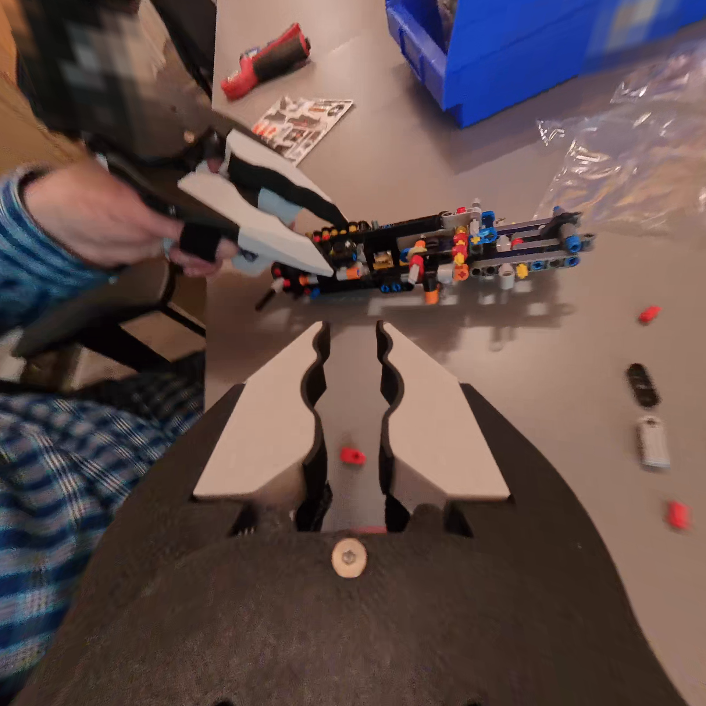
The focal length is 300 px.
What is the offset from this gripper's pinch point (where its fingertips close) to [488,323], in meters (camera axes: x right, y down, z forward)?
(0.092, -0.006, 0.049)

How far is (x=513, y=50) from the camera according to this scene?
0.236 m

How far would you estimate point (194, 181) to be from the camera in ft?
0.577

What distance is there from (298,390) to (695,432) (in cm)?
19.3

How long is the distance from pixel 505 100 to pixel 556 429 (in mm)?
294

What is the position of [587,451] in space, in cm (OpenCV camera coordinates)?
(12.3, 5.2, 15.5)

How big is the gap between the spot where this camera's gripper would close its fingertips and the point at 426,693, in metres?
0.129

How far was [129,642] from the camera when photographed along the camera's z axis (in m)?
0.041

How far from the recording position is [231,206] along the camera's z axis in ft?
0.592

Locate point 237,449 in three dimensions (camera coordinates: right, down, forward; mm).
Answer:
(-28, 24, 72)

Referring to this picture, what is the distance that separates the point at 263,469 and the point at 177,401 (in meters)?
0.293

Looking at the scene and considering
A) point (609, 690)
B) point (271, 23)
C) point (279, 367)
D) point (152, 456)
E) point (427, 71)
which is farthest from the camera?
point (271, 23)

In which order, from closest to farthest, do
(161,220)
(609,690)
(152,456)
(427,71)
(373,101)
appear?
(609,690) → (161,220) → (152,456) → (427,71) → (373,101)

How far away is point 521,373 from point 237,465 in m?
0.173

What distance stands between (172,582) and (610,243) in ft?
0.892

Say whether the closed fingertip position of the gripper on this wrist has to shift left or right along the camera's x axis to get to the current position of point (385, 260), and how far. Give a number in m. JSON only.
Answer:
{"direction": "right", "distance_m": 0.022}

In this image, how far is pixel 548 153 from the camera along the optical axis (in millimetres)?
243

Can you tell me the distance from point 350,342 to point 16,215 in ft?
0.767

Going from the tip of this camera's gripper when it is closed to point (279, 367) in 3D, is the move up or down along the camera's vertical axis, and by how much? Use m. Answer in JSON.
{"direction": "down", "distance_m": 0.020}

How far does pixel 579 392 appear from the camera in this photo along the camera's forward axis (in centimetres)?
16.7

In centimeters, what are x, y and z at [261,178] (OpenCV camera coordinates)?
(-6.6, -12.6, 21.4)

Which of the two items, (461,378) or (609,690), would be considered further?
(461,378)

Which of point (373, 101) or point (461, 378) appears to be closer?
point (461, 378)

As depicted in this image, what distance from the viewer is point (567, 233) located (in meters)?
0.165

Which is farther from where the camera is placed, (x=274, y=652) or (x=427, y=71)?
(x=427, y=71)

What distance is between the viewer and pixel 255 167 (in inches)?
8.11

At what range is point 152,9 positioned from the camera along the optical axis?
3491 millimetres
